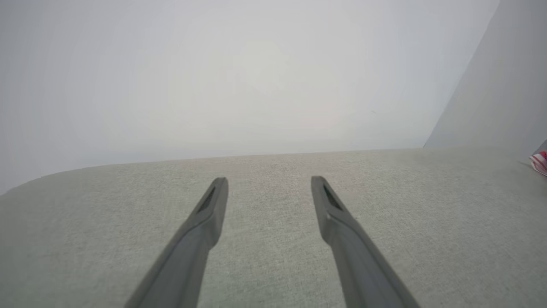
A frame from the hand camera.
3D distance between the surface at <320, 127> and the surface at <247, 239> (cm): 40.6
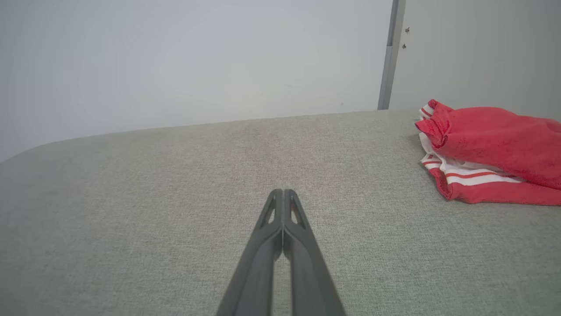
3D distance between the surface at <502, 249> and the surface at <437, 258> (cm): 5.8
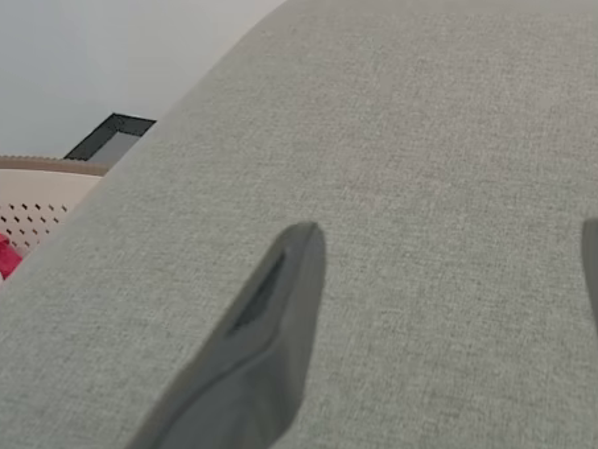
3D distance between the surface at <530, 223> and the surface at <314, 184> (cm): 10.1
